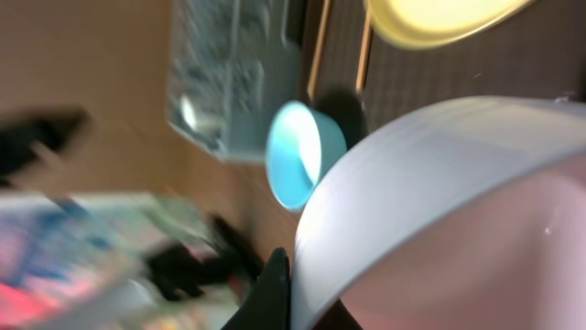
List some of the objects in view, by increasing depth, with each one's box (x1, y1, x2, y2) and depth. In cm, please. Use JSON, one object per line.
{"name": "dark brown placemat", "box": [364, 0, 586, 131], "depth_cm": 18.0}
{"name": "yellow bowl", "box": [364, 0, 533, 50], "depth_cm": 25.9}
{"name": "wooden chopstick", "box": [355, 7, 373, 94], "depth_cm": 30.9}
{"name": "wooden chopstick", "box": [307, 0, 332, 100], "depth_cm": 36.6}
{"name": "clear plastic container", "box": [168, 0, 300, 162], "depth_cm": 38.1}
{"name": "light blue cup", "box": [266, 102, 347, 211], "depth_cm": 39.1}

